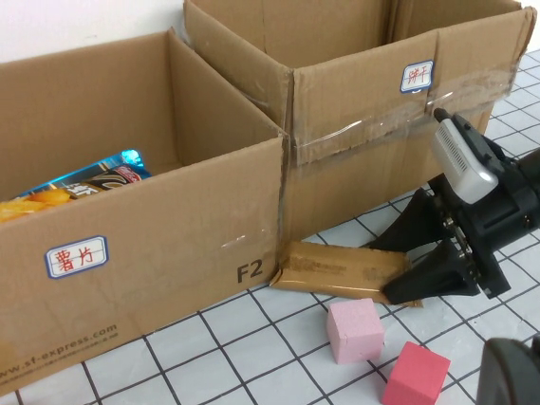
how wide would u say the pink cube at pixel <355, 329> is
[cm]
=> It measures about 4.4 centimeters.
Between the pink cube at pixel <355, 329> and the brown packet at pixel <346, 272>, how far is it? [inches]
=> Somewhere around 3.3 inches.
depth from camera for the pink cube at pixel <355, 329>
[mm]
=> I'd say 436 millimeters.
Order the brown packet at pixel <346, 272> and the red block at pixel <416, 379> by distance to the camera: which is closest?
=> The red block is closer to the camera.
